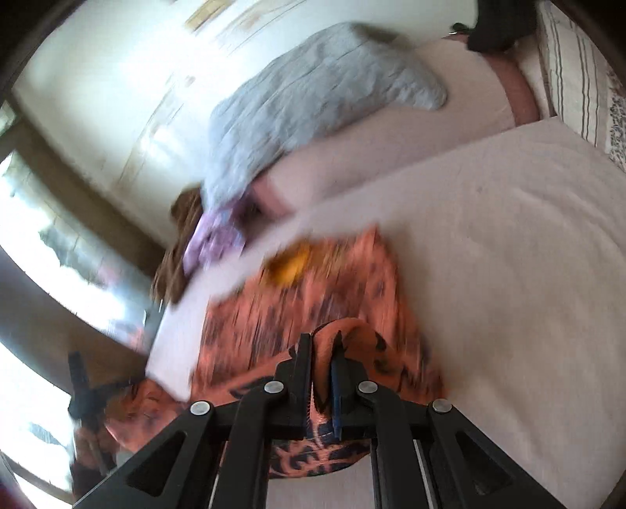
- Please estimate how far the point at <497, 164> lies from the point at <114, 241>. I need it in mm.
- It comes to 1524 millimeters.
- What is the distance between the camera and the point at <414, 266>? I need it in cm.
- 29.8 centimeters, roughly.
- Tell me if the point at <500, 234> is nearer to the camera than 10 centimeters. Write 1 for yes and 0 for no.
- 0
